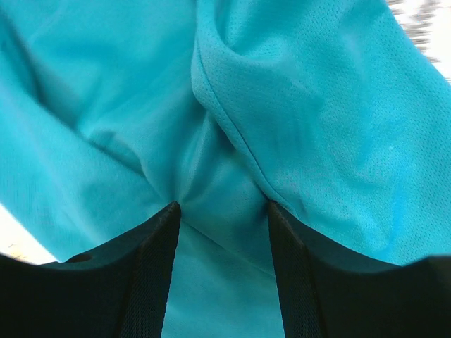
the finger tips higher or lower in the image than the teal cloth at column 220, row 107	Lower.
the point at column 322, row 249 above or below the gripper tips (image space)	Below.
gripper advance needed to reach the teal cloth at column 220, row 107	2.1cm.
